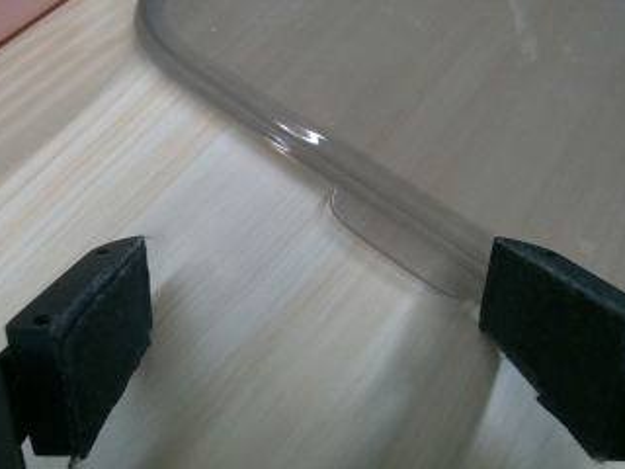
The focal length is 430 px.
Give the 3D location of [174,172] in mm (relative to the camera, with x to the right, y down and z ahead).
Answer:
(-39, -17, 117)

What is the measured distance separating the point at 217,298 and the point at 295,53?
0.274 feet

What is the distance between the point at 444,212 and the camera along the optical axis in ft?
0.390

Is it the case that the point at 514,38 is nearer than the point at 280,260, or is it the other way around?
the point at 280,260

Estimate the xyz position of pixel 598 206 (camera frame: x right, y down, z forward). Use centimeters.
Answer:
(7.9, -0.8, 12.3)

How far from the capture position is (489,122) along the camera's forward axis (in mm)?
132

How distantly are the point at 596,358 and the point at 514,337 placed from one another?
17 mm

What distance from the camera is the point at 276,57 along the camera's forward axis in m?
0.136

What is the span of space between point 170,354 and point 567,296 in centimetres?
8.2

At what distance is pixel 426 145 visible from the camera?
127 mm

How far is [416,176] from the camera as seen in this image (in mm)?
123

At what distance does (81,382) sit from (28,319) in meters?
0.012

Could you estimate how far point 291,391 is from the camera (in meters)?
0.098

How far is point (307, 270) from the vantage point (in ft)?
0.359

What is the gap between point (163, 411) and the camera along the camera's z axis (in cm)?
9.4

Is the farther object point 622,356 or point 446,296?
point 446,296

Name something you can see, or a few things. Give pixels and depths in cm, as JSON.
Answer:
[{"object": "lid", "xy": [452, 96], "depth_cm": 13.5}]

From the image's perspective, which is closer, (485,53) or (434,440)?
(434,440)
